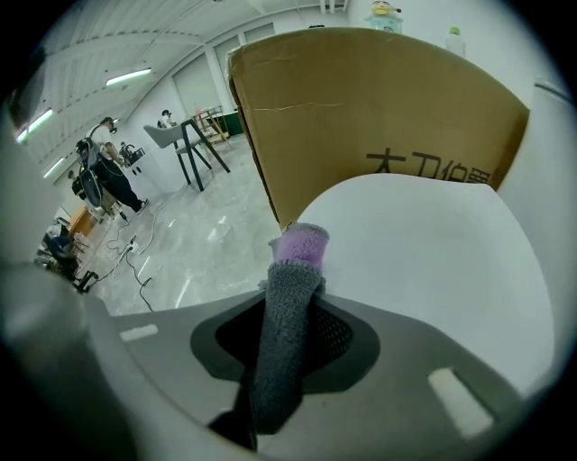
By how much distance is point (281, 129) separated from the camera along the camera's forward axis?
21.7 cm

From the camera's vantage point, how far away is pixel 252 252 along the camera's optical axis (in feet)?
2.084

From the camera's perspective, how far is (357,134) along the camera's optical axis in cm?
19.3

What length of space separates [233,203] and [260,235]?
1.294 ft

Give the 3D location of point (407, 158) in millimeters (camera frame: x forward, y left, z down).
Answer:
(192, -218, -124)

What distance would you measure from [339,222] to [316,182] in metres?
0.143

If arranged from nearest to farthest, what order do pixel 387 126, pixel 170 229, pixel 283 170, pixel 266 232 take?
pixel 387 126, pixel 283 170, pixel 266 232, pixel 170 229

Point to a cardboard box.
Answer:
(379, 109)

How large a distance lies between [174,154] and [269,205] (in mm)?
1557

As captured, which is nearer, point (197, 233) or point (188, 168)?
point (197, 233)

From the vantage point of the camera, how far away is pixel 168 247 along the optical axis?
76.7cm

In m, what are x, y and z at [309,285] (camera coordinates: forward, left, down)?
(0.086, -0.013, 0.041)

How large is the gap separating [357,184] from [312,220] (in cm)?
10.6

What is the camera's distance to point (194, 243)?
74.5 centimetres

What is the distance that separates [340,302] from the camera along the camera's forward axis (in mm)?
77

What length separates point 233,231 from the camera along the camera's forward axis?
75.1cm

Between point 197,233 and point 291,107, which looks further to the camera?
point 197,233

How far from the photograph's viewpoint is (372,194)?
194mm
